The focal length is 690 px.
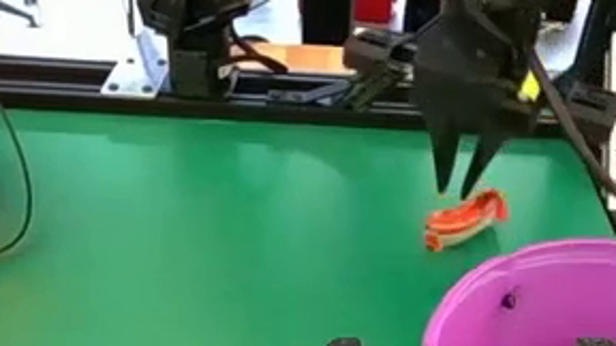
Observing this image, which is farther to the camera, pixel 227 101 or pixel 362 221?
pixel 227 101

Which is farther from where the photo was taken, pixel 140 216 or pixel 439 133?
pixel 140 216

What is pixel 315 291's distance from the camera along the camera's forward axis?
469mm

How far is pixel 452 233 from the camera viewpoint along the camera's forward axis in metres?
0.502

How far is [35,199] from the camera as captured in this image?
0.547m

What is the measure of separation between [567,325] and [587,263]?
0.037 m

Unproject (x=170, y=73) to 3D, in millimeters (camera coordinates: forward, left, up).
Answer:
(647, 121, 87)

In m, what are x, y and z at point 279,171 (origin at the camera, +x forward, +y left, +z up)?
(0.585, 0.023, 0.000)

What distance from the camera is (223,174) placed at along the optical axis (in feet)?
1.913

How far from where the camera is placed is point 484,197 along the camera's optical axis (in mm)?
519

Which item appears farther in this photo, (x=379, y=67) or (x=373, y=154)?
(x=373, y=154)

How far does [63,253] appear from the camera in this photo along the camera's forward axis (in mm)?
499

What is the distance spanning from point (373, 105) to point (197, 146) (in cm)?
16.5

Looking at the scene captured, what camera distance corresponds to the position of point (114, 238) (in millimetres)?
513

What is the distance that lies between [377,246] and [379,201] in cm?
5.6

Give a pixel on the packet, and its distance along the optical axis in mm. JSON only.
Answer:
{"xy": [463, 221], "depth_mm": 505}

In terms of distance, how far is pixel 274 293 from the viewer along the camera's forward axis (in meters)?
0.466

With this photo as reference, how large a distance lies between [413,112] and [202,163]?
0.648 feet
